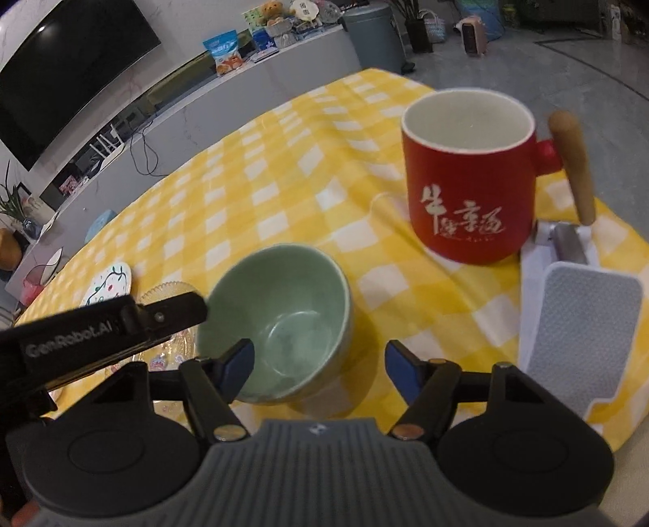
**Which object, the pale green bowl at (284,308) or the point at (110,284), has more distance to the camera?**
The point at (110,284)

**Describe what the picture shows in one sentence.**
A black gripper reaches toward a table with a yellow checked cloth holding a green bowl, a red mug with white writing and other items, with a TV and a cluttered cabinet in the background.

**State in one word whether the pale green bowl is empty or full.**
Empty

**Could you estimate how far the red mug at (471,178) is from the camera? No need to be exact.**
Approximately 13 cm

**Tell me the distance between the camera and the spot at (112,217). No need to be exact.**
Approximately 131 cm

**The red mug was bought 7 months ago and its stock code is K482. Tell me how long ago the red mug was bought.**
7 months ago

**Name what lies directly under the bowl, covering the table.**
A yellow and white checked tablecloth

